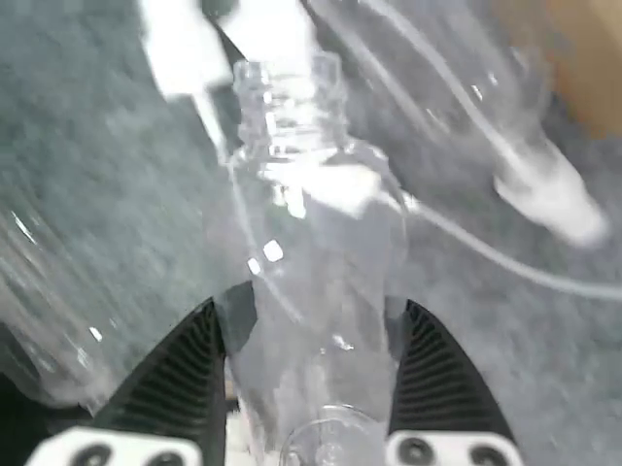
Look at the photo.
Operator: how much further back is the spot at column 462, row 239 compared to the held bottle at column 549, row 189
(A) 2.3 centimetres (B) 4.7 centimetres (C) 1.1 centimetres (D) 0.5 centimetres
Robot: (A) 2.3 centimetres
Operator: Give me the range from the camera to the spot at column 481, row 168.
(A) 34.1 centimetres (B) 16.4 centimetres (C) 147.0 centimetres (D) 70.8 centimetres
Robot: (B) 16.4 centimetres
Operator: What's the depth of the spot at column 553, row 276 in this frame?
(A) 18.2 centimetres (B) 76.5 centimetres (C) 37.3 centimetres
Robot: (A) 18.2 centimetres
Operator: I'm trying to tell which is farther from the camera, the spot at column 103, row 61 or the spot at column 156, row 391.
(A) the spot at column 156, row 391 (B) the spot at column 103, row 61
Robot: (B) the spot at column 103, row 61
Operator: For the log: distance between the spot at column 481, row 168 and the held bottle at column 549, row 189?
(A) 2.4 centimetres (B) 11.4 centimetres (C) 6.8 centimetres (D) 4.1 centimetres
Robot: (A) 2.4 centimetres
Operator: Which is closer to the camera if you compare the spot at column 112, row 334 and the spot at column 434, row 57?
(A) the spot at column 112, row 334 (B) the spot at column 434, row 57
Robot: (B) the spot at column 434, row 57
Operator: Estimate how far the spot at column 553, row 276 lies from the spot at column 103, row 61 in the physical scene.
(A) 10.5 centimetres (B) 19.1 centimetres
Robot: (B) 19.1 centimetres
